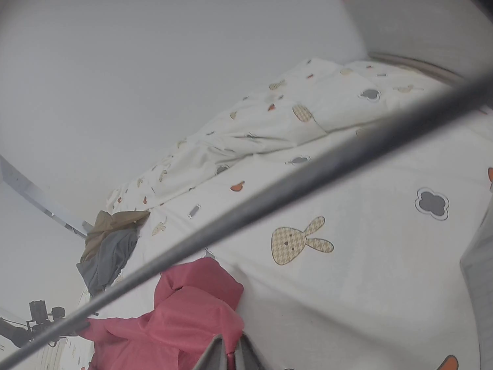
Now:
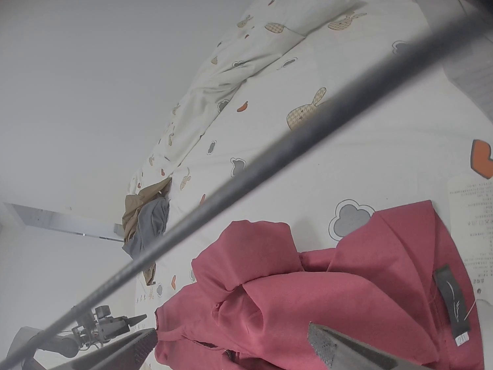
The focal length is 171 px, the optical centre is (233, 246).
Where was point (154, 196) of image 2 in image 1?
[127, 225]
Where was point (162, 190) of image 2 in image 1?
[137, 222]
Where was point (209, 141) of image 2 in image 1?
[195, 203]
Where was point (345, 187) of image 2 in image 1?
[297, 356]
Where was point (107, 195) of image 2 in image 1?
[87, 192]
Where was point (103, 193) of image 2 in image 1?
[84, 189]
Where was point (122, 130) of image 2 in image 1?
[125, 139]
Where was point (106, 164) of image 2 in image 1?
[97, 164]
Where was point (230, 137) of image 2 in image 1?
[214, 214]
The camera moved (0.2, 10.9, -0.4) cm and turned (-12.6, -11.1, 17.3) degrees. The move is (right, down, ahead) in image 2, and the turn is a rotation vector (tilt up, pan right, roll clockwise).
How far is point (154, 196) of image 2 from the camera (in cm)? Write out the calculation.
Match in image 1: (127, 225)
Lens distortion: too large to triangulate
Depth by eye ≈ 73.0 cm
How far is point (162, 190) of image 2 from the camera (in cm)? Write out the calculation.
Match in image 1: (137, 222)
Lens distortion: too large to triangulate
Depth by eye ≈ 75.8 cm
